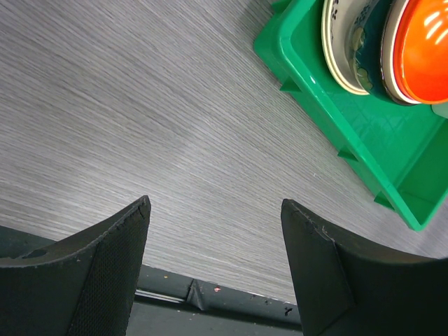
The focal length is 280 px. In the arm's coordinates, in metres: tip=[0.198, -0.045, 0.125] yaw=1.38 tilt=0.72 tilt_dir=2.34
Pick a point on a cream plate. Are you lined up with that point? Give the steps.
Cream plate: pixel (339, 48)
Going straight down, the gripper lands at: (161, 155)
Error right in the image: about 0.178 m
Error up in the image: about 0.096 m
Image right, in the arm's axes = (cos(yaw), sin(yaw)) = (cos(1.38), sin(1.38)) = (0.190, 0.982)
Image up, in the arm's axes = (-sin(yaw), cos(yaw)) = (-0.982, 0.190)
Move = error right * image right + error up * image up = 0.178 * (0.190, 0.982) + 0.096 * (-0.982, 0.190) = (-0.060, 0.193) m
New position = tip + move = (0.198, -0.045) + (-0.060, 0.193) = (0.138, 0.148) m
Distance to move = sqrt((-0.060)^2 + 0.193^2) = 0.202 m
Lined up (within 0.02 m)? 0.202 >= 0.02, so no
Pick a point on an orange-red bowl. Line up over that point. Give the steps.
Orange-red bowl: pixel (424, 42)
Going straight down, the gripper lands at: (161, 155)
Error right in the image: about 0.202 m
Error up in the image: about 0.096 m
Image right, in the arm's axes = (cos(yaw), sin(yaw)) = (cos(1.38), sin(1.38)) = (0.190, 0.982)
Image up, in the arm's axes = (-sin(yaw), cos(yaw)) = (-0.982, 0.190)
Move = error right * image right + error up * image up = 0.202 * (0.190, 0.982) + 0.096 * (-0.982, 0.190) = (-0.056, 0.217) m
New position = tip + move = (0.198, -0.045) + (-0.056, 0.217) = (0.142, 0.172) m
Distance to move = sqrt((-0.056)^2 + 0.217^2) = 0.224 m
Lined up to begin with (within 0.02 m)? 0.224 >= 0.02, so no
